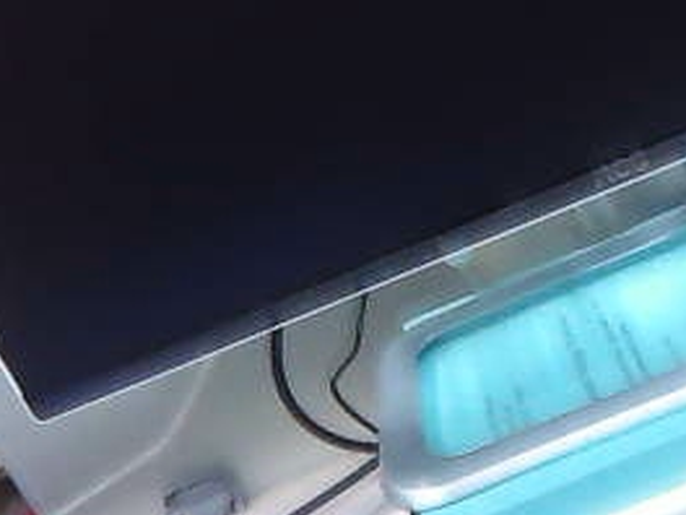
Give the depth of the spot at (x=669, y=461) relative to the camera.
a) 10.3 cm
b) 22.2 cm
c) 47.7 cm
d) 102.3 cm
c
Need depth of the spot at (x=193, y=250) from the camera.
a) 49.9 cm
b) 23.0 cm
a
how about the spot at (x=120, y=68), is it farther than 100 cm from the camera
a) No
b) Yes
a
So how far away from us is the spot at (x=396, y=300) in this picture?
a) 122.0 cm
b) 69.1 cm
b
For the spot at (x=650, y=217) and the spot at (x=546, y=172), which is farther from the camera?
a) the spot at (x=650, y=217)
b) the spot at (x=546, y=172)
a
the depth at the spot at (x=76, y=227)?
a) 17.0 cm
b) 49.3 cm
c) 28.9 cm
b
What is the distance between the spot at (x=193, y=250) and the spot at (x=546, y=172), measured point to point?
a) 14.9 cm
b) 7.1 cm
a
